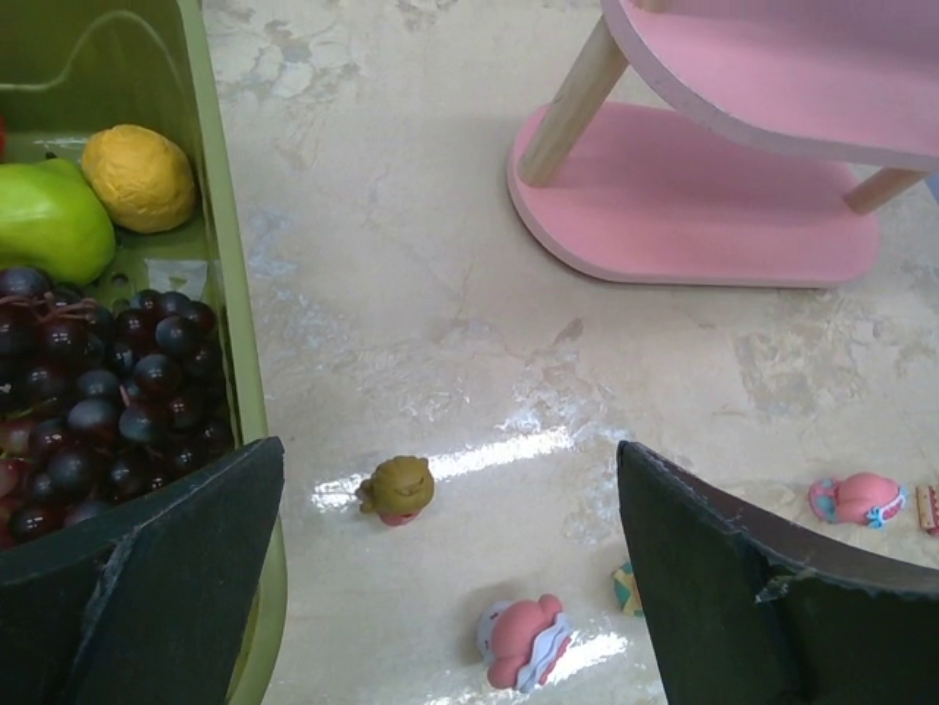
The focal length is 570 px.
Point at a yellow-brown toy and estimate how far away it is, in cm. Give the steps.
Location: (398, 489)
Opposite edges: (374, 514), (428, 460)
Size in pixels = sqrt((428 - 374)^2 + (514 - 460)^2) = 76 px
Actual size: about 4.7 cm
Depth = focal length * actual size / size in pixels = 570 * 4.7 / 76 = 35.2 cm
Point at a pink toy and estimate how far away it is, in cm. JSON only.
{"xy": [524, 641], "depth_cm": 31.2}
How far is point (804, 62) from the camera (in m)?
0.339
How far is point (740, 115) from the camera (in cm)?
30.4
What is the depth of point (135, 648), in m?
0.084
